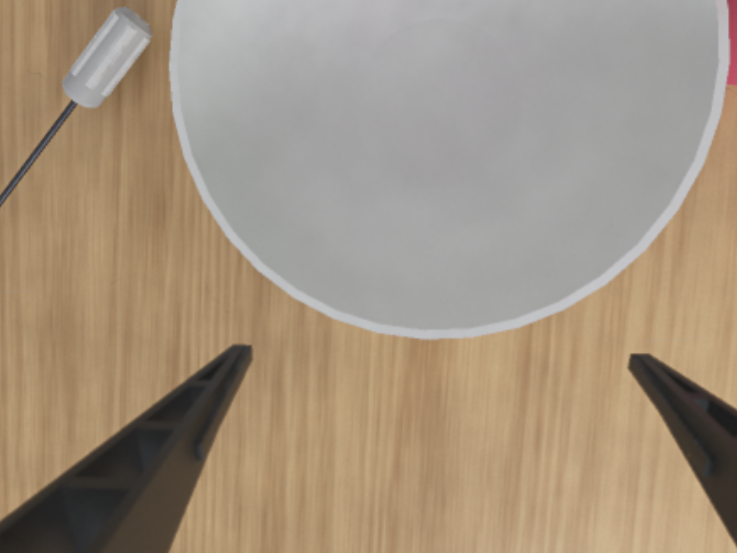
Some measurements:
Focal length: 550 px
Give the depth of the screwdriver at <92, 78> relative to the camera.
The depth is 244 mm.

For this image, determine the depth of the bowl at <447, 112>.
Maybe 236 mm.

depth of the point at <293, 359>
I'd say 262 mm.

